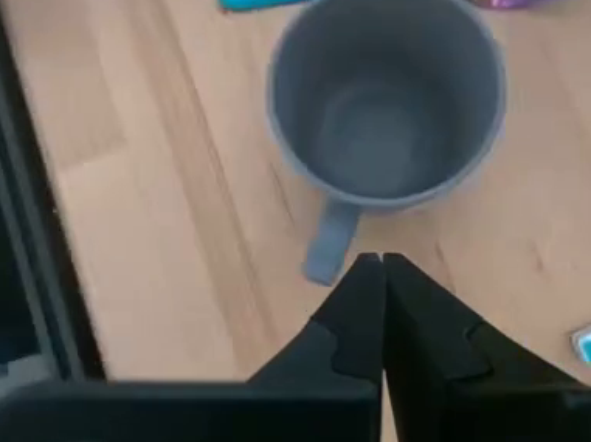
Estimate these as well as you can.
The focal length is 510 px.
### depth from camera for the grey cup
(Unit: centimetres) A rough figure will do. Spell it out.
Twenty-five centimetres

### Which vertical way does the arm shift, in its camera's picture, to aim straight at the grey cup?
Up

